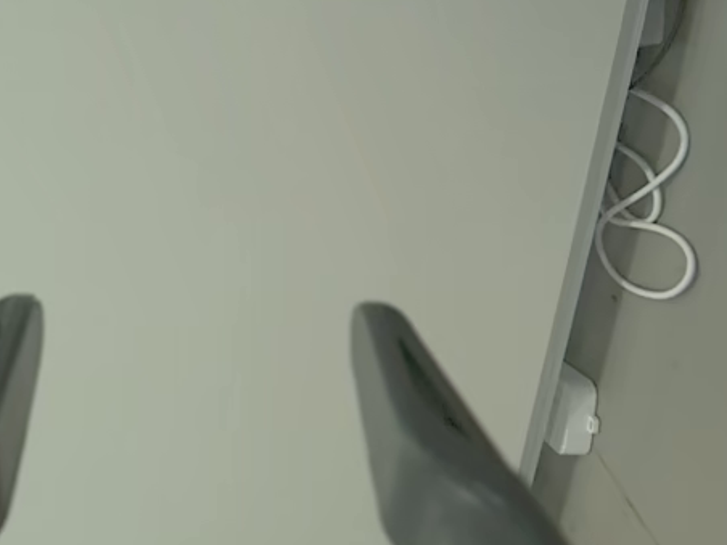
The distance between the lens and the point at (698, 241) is 0.79 m.
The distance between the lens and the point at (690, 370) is 0.80 m.
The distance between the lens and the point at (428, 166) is 0.77 m.
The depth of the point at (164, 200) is 0.72 m.
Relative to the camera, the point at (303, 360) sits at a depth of 0.84 m.
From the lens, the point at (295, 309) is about 0.81 m away.
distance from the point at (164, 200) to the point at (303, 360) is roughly 0.23 m
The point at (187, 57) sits 0.67 m from the camera.
